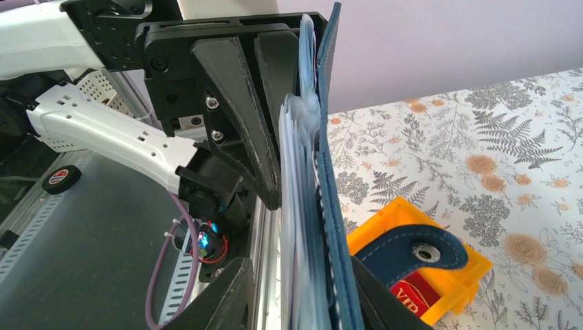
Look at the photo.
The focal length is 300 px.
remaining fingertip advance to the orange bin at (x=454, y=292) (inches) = 5.2
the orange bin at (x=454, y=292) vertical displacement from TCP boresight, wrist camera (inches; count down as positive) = 6.1
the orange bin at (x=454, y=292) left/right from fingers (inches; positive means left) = -5.8
